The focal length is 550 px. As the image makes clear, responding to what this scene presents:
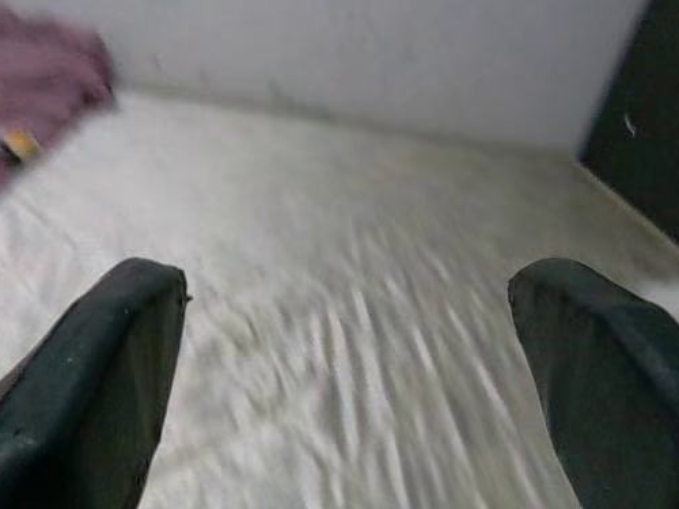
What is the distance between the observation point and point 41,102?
1048 millimetres

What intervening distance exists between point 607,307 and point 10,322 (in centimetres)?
67.6

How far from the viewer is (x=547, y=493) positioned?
0.570m

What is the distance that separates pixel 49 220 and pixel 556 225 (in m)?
0.920

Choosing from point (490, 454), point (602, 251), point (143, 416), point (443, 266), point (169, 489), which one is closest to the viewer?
point (143, 416)

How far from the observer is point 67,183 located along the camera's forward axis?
892mm

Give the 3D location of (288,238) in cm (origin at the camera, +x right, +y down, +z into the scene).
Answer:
(-8.2, -2.7, 88.1)

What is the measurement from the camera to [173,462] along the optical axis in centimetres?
50.8

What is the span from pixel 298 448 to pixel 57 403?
522mm

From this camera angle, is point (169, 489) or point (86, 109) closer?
point (169, 489)

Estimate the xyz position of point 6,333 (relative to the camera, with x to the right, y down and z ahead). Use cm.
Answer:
(-37.0, 8.7, 59.7)

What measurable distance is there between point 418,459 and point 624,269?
2.127 feet

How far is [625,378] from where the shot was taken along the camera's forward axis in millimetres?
72

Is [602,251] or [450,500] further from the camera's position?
[602,251]

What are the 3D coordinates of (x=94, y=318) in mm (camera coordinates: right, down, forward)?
(-33, 8, 72)

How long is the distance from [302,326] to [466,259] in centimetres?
35.4

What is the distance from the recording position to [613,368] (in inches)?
2.95

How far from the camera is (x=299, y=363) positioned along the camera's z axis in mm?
653

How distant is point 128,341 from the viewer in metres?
0.072

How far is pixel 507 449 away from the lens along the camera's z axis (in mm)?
607

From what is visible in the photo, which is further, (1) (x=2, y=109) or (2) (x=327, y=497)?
(1) (x=2, y=109)

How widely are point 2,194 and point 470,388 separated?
2.425 ft

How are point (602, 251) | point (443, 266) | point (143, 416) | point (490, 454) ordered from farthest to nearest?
point (602, 251), point (443, 266), point (490, 454), point (143, 416)
